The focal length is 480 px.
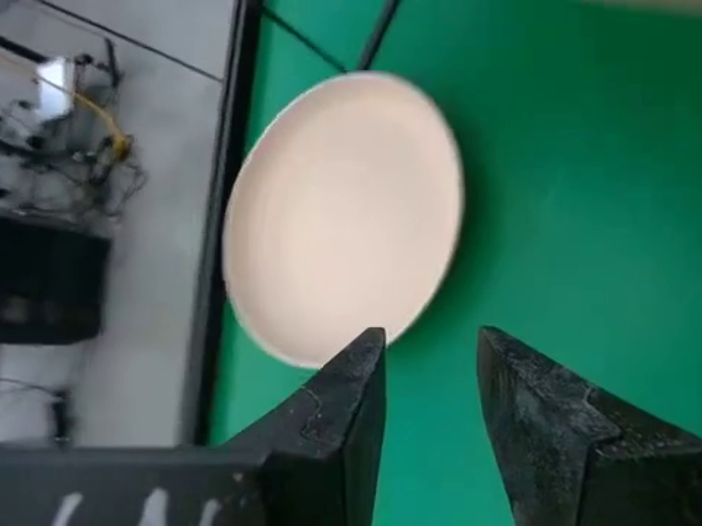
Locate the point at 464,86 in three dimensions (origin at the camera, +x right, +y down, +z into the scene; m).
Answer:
(0.075, -0.115, 0.305)

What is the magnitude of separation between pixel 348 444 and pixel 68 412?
272.4 cm

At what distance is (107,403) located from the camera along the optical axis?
2156 mm

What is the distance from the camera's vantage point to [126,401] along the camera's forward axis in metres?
2.066

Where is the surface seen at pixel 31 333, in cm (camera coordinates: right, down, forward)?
(-129.4, 29.0, 205.0)

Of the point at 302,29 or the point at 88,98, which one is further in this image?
the point at 88,98

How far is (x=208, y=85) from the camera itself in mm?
2083

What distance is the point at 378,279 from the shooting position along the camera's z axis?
311mm

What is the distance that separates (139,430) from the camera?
1.977m

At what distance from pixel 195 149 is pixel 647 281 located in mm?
2059

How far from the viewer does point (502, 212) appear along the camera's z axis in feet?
0.896

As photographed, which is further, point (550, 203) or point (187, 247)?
point (187, 247)

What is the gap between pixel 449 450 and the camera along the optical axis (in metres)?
0.267

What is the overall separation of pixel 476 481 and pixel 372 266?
14.4 centimetres

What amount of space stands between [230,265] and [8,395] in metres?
2.731

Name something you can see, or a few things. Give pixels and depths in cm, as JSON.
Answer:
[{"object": "cream plate", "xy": [342, 219], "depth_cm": 34.0}]

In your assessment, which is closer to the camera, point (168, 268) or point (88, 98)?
point (168, 268)

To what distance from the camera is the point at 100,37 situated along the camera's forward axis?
2644 millimetres
